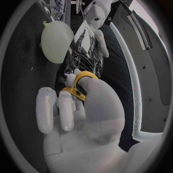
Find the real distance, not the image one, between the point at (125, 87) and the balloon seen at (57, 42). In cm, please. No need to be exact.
Roughly 137 cm in a straight line.
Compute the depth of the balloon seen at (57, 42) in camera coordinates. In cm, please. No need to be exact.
Looks like 13 cm.
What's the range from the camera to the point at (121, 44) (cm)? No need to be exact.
Looks like 122 cm.
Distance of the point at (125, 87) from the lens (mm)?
Close to 950 mm.
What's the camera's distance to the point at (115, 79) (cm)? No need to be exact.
Around 92 cm.
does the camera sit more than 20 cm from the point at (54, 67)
yes
